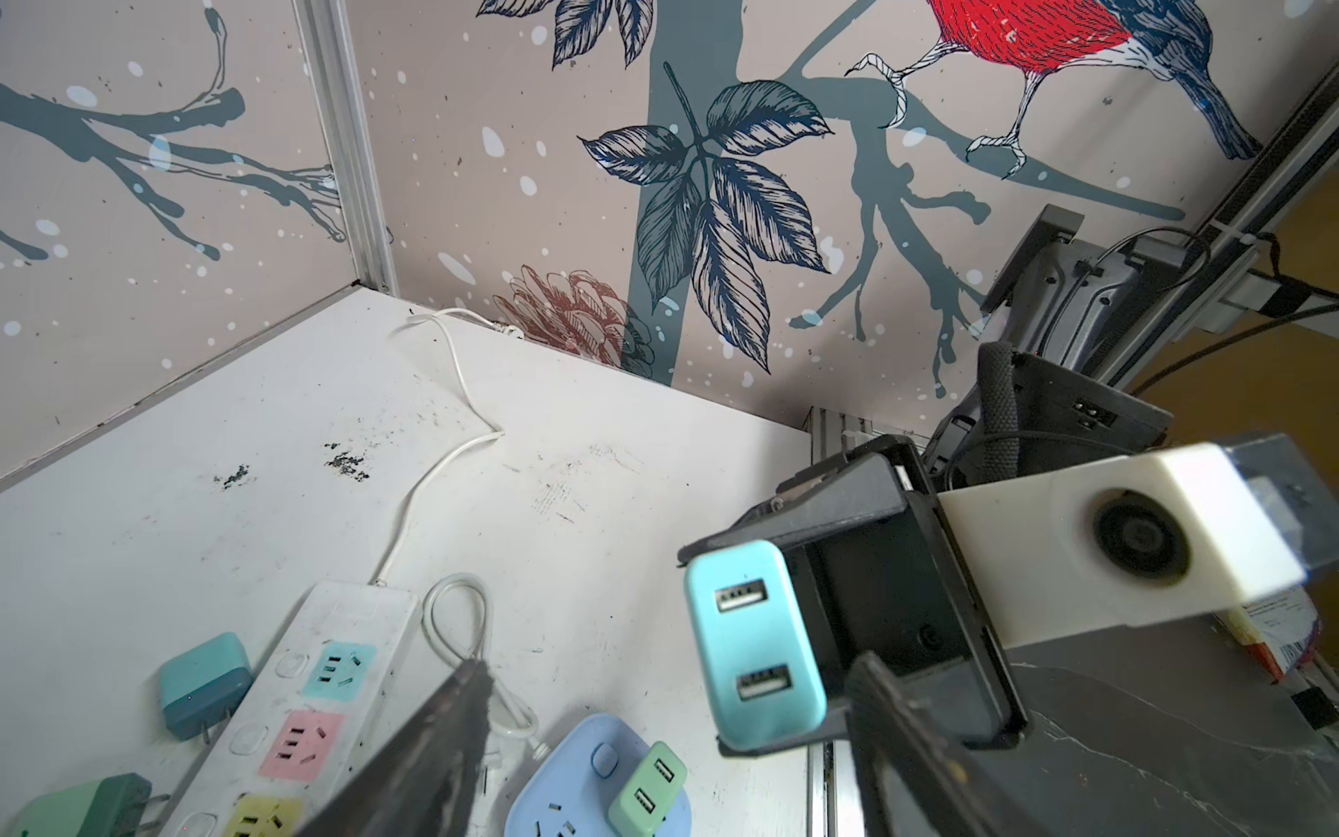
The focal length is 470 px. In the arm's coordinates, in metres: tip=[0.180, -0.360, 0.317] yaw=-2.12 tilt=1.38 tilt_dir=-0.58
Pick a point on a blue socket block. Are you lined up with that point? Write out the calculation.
Blue socket block: at (760, 669)
Where the gripper would land if lowered vertically: below the image
Offset right in the image ≈ 0.024 m
Offset up in the image ≈ 0.008 m
Image right, in the arm's axes = (cos(yaw), sin(yaw)) = (cos(-2.12), sin(-2.12)) = (-0.522, -0.853)
Image up, in the arm's axes = (-sin(yaw), cos(yaw)) = (0.853, -0.522)
Move = offset right * image right + offset up * image up = 0.024 * (-0.522, -0.853) + 0.008 * (0.853, -0.522) = (-0.006, -0.025) m
New position = tip + move = (0.180, -0.360) + (-0.006, -0.025) = (0.174, -0.385) m
Distance to move = sqrt((-0.006)^2 + (-0.025)^2) = 0.026 m
Lined up (within 0.02 m)? 0.026 >= 0.02, so no
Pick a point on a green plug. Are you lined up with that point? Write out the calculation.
Green plug: at (639, 809)
Where the gripper would land if lowered vertically: below the image
Offset right in the image ≈ 0.023 m
Offset up in the image ≈ 0.037 m
Image right, in the arm's axes = (cos(yaw), sin(yaw)) = (cos(-2.12), sin(-2.12)) = (-0.522, -0.853)
Image up, in the arm's axes = (-sin(yaw), cos(yaw)) = (0.853, -0.522)
Move = offset right * image right + offset up * image up = 0.023 * (-0.522, -0.853) + 0.037 * (0.853, -0.522) = (0.020, -0.039) m
New position = tip + move = (0.180, -0.360) + (0.020, -0.039) = (0.200, -0.399) m
Distance to move = sqrt(0.020^2 + (-0.039)^2) = 0.044 m
Lined up (within 0.02 m)? 0.044 >= 0.02, so no
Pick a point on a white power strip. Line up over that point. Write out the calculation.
White power strip: at (286, 754)
Where the gripper would land if lowered vertically: below the image
Offset right in the image ≈ -0.191 m
Offset up in the image ≈ 0.067 m
Image right, in the arm's axes = (cos(yaw), sin(yaw)) = (cos(-2.12), sin(-2.12)) = (-0.522, -0.853)
Image up, in the arm's axes = (-sin(yaw), cos(yaw)) = (0.853, -0.522)
Move = offset right * image right + offset up * image up = -0.191 * (-0.522, -0.853) + 0.067 * (0.853, -0.522) = (0.157, 0.128) m
New position = tip + move = (0.180, -0.360) + (0.157, 0.128) = (0.337, -0.232) m
Distance to move = sqrt(0.157^2 + 0.128^2) = 0.203 m
Lined up before moving (within 0.02 m)? 0.203 >= 0.02, so no
